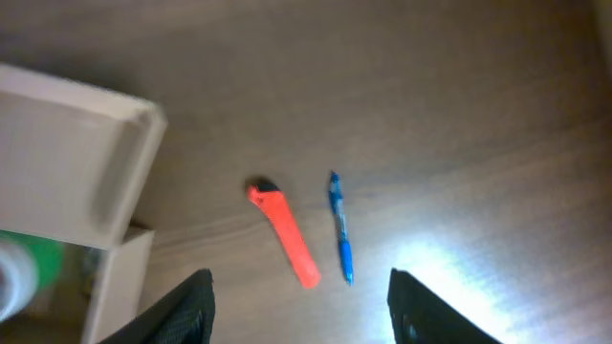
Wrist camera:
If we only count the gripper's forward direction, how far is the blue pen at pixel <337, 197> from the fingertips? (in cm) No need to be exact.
27
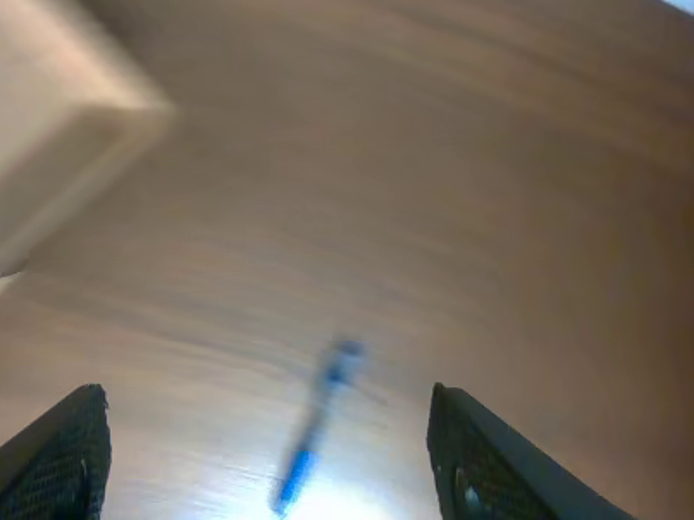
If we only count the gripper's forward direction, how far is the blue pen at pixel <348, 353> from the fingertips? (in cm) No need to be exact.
28
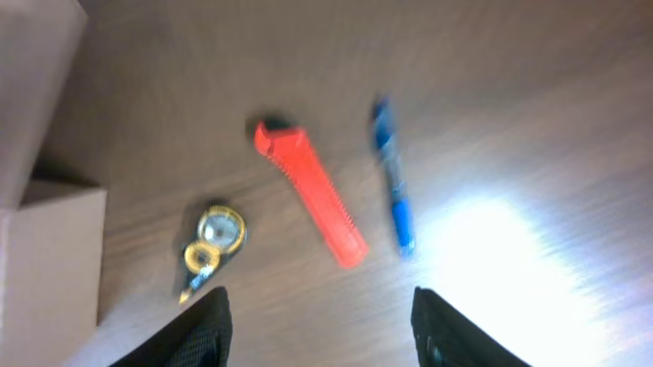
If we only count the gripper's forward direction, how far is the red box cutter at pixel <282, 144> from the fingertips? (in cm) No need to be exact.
19
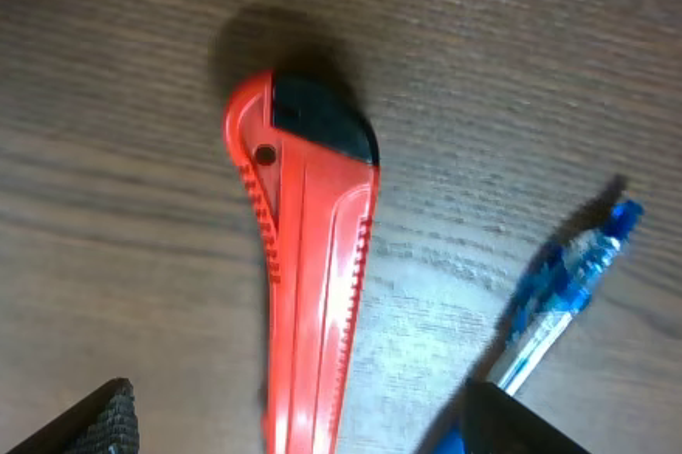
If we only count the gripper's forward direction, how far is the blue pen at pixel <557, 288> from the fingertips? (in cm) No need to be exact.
5
